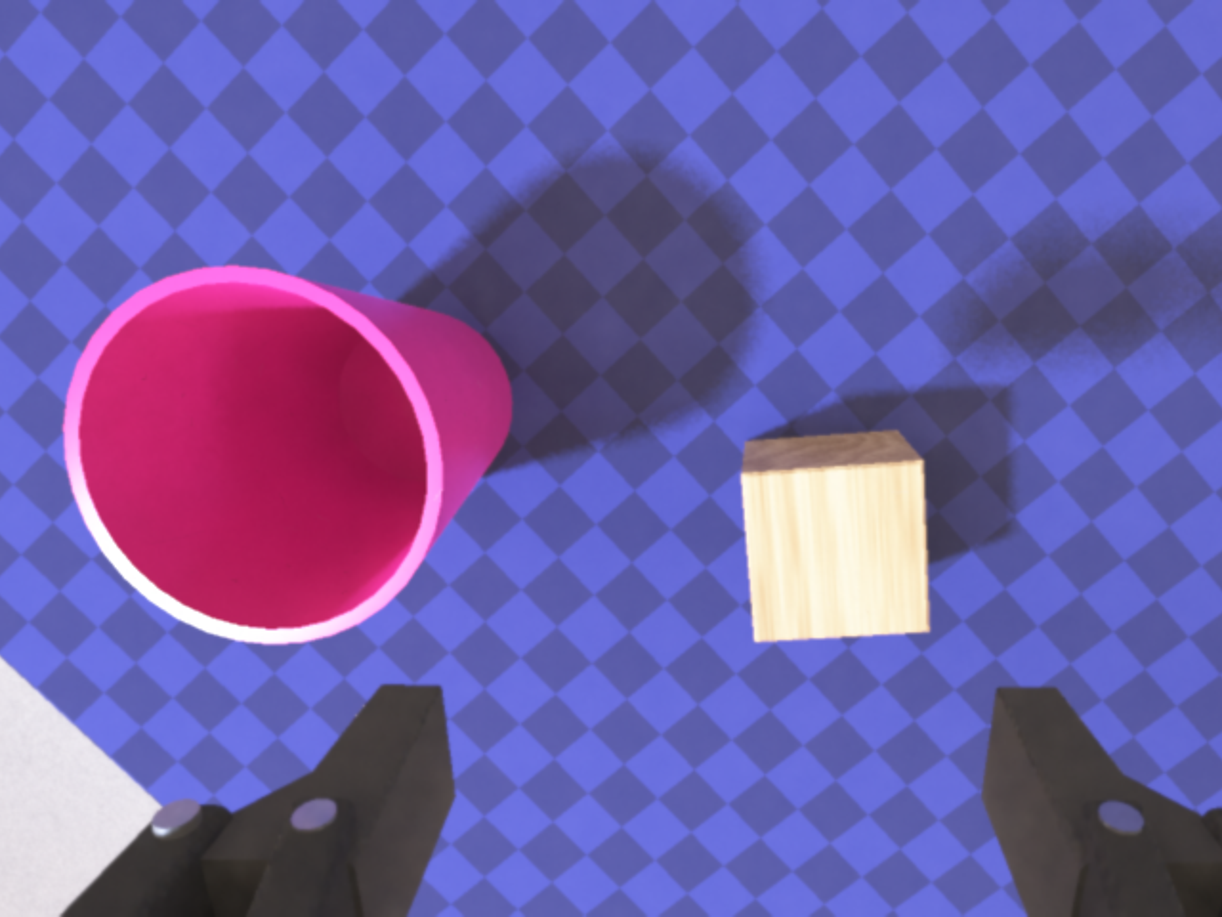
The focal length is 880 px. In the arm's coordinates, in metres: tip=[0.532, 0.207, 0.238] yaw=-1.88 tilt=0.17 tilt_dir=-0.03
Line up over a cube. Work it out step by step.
Cube: pixel (835, 535)
Going straight down, the gripper lands at: (743, 491)
Offset right in the image ≈ 0.025 m
Offset up in the image ≈ 0.001 m
Image right, in the arm's axes = (cos(yaw), sin(yaw)) = (cos(-1.88), sin(-1.88)) = (-0.304, -0.953)
Image up, in the arm's axes = (-sin(yaw), cos(yaw)) = (0.953, -0.304)
Move = offset right × image right + offset up × image up = 0.025 × (-0.304, -0.953) + 0.001 × (0.953, -0.304) = (-0.007, -0.024) m
Target = tip + move = (0.532, 0.207) + (-0.007, -0.024) = (0.525, 0.183) m
Distance to move = √((-0.007)² + (-0.024)²) = 0.025 m
Already lined up (within 0.02 m)? 0.025 ≥ 0.02, so no
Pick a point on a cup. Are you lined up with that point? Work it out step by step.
Cup: pixel (277, 446)
Going straight down, the gripper lands at: (743, 491)
Offset right in the image ≈ -0.128 m
Offset up in the image ≈ 0.021 m
Image right, in the arm's axes = (cos(yaw), sin(yaw)) = (cos(-1.88), sin(-1.88)) = (-0.304, -0.953)
Image up, in the arm's axes = (-sin(yaw), cos(yaw)) = (0.953, -0.304)
Move = offset right × image right + offset up × image up = -0.128 × (-0.304, -0.953) + 0.021 × (0.953, -0.304) = (0.059, 0.116) m
Target = tip + move = (0.532, 0.207) + (0.059, 0.116) = (0.591, 0.323) m
Distance to move = √(0.059² + 0.116²) = 0.130 m
Lined up (within 0.02 m)? 0.130 ≥ 0.02, so no
